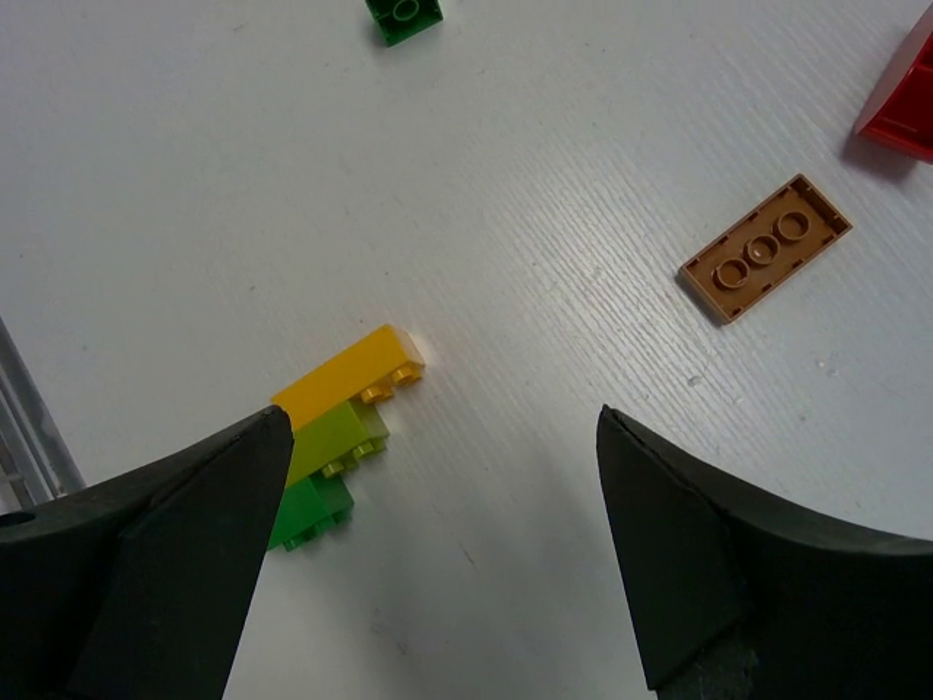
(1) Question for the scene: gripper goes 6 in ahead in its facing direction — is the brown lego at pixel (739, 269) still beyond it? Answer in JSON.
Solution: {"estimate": false}
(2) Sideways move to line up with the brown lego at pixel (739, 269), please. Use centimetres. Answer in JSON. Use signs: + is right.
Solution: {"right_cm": 12.4}
